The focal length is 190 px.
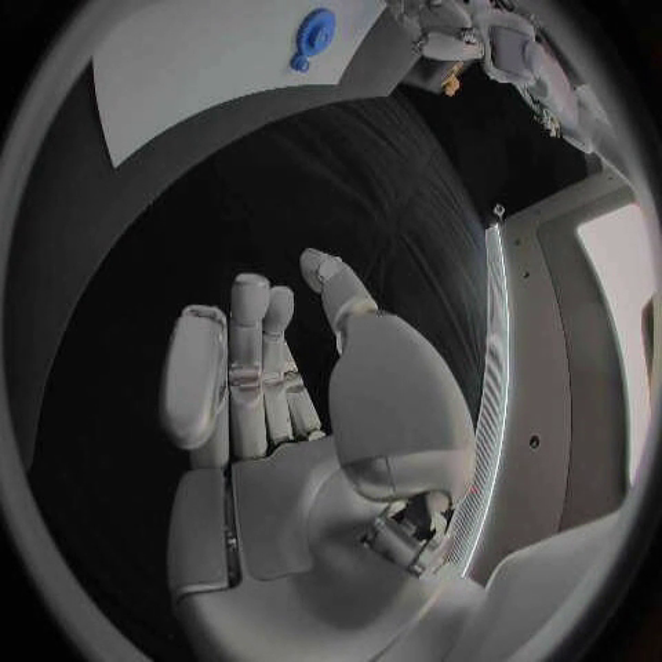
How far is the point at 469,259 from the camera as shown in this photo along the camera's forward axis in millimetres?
1413

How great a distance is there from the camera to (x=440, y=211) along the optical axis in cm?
122.8

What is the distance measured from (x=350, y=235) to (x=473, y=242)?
5.996 ft

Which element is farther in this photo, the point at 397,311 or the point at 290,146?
the point at 397,311

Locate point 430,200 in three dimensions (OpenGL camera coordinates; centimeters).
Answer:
(81.8, 80.0, -116.7)

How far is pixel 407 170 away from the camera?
1061mm

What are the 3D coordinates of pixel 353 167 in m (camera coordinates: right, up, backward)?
(0.141, 0.645, -0.782)

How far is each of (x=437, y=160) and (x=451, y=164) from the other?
50.6 centimetres

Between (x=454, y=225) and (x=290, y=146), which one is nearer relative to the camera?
(x=290, y=146)

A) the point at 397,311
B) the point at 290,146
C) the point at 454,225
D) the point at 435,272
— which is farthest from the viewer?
the point at 454,225

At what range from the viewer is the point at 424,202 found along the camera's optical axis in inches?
43.42

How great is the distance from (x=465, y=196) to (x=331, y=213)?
7.635 ft

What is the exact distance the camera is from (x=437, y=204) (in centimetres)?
122.1

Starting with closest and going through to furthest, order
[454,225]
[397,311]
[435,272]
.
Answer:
[397,311]
[435,272]
[454,225]

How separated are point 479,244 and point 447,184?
2.409 ft

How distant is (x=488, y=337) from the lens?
144.8 cm

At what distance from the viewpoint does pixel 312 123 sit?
2.267ft

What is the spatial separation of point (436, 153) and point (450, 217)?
829mm

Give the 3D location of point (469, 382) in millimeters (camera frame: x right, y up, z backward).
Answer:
(1069, -316, -1109)

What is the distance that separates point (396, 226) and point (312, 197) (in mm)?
494

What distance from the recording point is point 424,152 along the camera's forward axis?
131.7 cm

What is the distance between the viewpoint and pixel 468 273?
134.3 cm

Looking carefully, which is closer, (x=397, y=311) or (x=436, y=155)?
(x=397, y=311)
